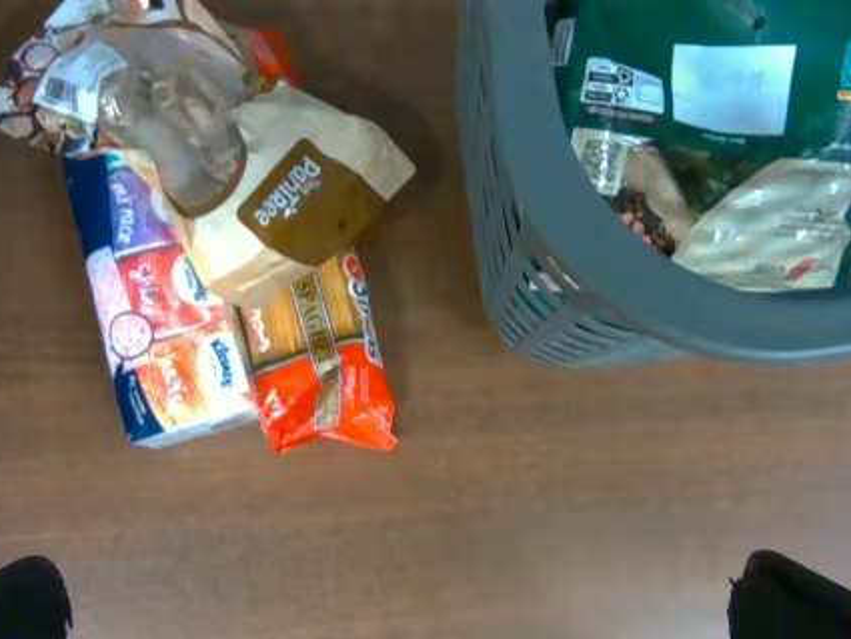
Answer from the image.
(1) Distance from the jaw tips to the red-orange packet at (x=309, y=331) along the approach axis?
Solution: 29.0 cm
(2) Say whether the arm needs to shift left or right to align with the red-orange packet at (x=309, y=331).
Solution: left
